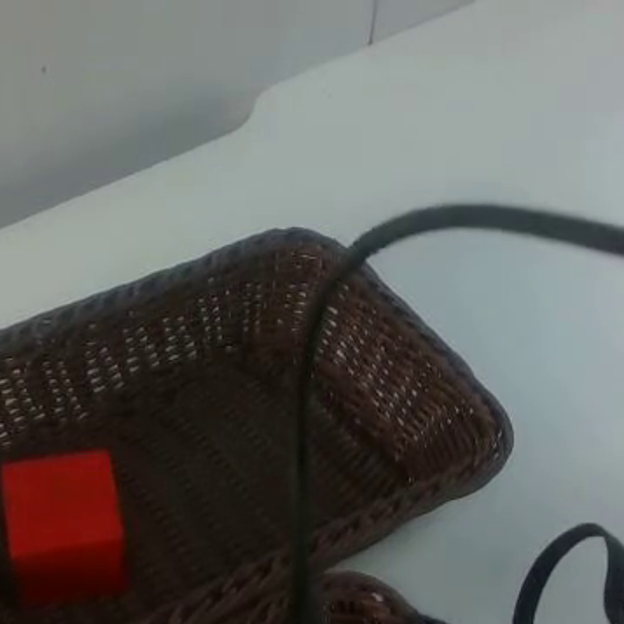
- Quick check: width of the red cube? Measure in cm.
- About 5.1cm.
- Compute the depth of the red cube in camera coordinates. Measure in cm.
- The camera is 46.8cm from the red cube.
